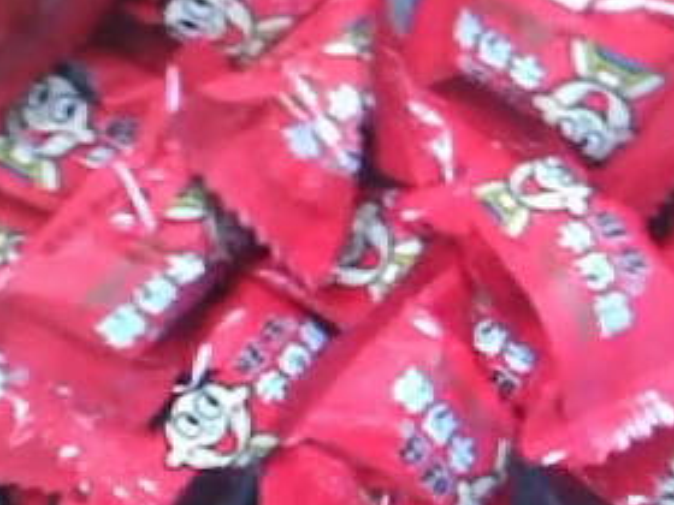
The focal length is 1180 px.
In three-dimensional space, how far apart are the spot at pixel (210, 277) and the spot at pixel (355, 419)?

2.6 centimeters

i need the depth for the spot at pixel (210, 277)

14.7 centimeters

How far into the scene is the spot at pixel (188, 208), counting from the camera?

14.1 centimeters

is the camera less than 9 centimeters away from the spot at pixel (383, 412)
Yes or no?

no

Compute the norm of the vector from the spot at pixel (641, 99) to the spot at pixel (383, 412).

4.7 centimeters

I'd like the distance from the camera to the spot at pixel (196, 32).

14.5 centimeters

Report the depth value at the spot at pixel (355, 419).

13.7 centimeters

